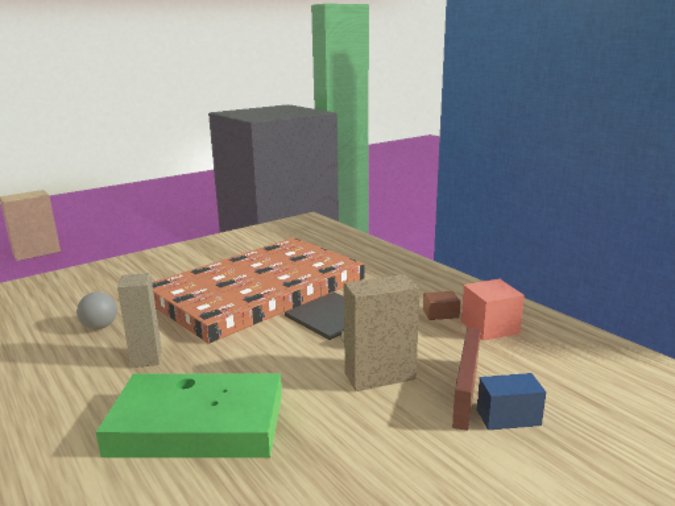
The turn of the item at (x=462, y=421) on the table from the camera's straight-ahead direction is 17°.
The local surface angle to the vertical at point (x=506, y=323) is 0°.
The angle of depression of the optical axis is 21°.
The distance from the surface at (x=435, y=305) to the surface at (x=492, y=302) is 0.068 m.
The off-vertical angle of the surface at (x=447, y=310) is 0°.
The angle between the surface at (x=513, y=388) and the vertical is 88°.
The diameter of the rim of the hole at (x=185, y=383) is 0.015 m.
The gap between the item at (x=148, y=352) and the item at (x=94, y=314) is 0.058 m.
